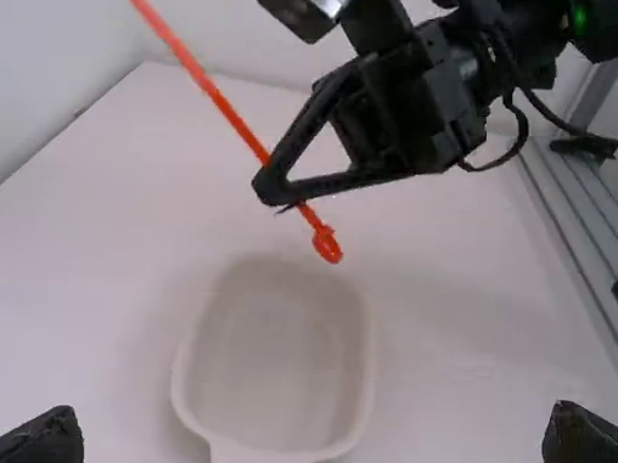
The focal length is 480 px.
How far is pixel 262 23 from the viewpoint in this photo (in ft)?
2.73

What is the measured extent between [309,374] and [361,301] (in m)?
0.08

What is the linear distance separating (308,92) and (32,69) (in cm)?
46.1

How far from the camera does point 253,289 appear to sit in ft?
1.46

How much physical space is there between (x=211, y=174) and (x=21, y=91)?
0.23 m

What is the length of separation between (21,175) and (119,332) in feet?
0.88

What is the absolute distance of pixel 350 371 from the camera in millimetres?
389

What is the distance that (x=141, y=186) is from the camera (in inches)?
22.23

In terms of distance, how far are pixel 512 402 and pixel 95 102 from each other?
70.1 centimetres

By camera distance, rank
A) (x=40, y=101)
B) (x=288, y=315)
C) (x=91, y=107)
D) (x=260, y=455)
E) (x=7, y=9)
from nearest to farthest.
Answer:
(x=260, y=455) < (x=288, y=315) < (x=7, y=9) < (x=40, y=101) < (x=91, y=107)

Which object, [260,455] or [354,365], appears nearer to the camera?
[260,455]

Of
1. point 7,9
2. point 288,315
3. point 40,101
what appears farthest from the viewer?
point 40,101

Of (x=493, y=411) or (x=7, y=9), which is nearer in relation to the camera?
(x=493, y=411)

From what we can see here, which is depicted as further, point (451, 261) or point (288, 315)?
point (451, 261)

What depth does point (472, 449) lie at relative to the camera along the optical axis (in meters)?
0.36

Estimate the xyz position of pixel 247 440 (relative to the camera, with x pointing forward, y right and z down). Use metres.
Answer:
(0.334, -0.044, 0.151)

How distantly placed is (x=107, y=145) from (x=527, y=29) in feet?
1.72

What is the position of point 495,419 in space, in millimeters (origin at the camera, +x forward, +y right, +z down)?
(386, 156, 158)

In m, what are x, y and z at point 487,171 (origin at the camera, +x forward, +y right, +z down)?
(0.753, 0.282, -0.094)

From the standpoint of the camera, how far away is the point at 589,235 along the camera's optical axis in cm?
60.1

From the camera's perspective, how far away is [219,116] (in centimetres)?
74.8

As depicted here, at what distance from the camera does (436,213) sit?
629 mm

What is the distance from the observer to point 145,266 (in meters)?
0.46
